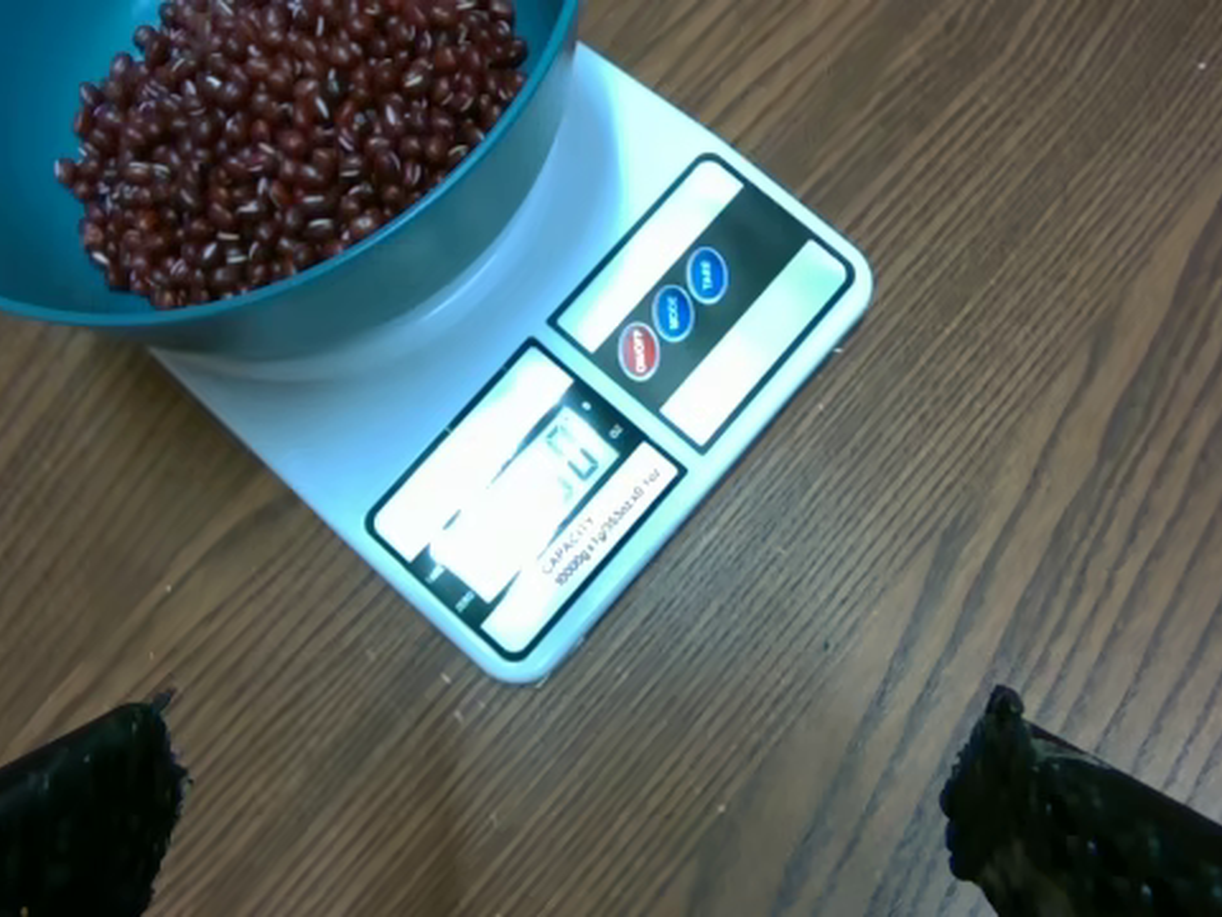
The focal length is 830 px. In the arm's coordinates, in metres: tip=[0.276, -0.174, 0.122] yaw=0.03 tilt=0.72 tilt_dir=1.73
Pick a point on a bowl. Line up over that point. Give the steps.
Bowl: at (375, 243)
Going straight down, the gripper lands at: (631, 712)
Gap right in the image ≈ -0.040 m
Gap up in the image ≈ 0.082 m
Image right, in the arm's axes = (cos(yaw), sin(yaw)) = (cos(0.03), sin(0.03)) = (1.000, 0.030)
Image up, in the arm's axes = (-sin(yaw), cos(yaw)) = (-0.030, 1.000)
Move = gap right · image right + gap up · image up = -0.040 · (1.000, 0.030) + 0.082 · (-0.030, 1.000) = (-0.042, 0.081) m
Target = tip + move = (0.276, -0.174) + (-0.042, 0.081) = (0.234, -0.093) m
Distance to move = √((-0.042)² + 0.081²) = 0.091 m
Lined up to begin with (within 0.02 m)? 0.091 ≥ 0.02, so no
